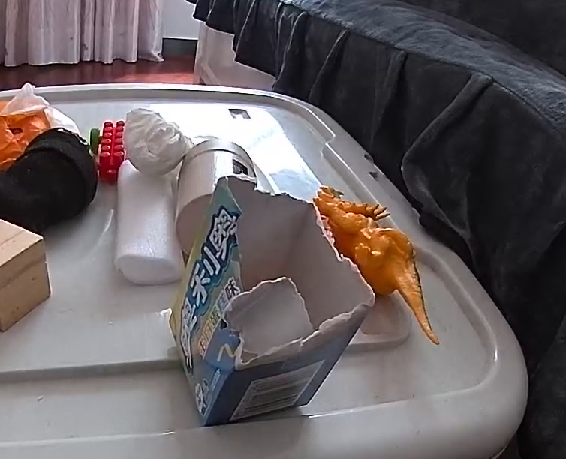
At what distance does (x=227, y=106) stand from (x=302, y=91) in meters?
0.163

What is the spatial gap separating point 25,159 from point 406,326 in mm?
242

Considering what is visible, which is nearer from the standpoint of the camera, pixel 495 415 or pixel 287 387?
pixel 287 387

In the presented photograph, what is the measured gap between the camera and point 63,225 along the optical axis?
0.849ft

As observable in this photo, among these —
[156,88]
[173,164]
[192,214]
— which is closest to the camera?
[192,214]

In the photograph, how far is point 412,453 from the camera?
179 mm

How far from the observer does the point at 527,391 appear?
231 millimetres

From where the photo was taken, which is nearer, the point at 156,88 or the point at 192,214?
the point at 192,214

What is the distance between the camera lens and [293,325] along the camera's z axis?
0.446 ft

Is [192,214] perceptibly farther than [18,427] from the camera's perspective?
Yes

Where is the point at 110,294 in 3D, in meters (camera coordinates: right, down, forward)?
(-0.086, 0.031, 0.219)

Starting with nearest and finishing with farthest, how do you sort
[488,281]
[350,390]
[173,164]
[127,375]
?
[127,375] → [350,390] → [173,164] → [488,281]

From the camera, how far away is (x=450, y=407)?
20.1 centimetres

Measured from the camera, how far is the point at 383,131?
1.419 ft

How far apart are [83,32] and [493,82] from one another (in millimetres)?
1851

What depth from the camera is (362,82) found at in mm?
473

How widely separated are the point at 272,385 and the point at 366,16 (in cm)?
46.1

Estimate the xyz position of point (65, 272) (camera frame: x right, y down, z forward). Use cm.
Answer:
(-11.3, 1.9, 22.5)

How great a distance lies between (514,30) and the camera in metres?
0.458

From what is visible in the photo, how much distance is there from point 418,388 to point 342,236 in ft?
0.301

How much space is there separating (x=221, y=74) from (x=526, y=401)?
1.145 meters

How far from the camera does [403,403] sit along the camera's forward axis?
0.644ft

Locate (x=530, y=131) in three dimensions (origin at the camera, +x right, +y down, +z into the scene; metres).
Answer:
(0.172, -0.078, 0.285)
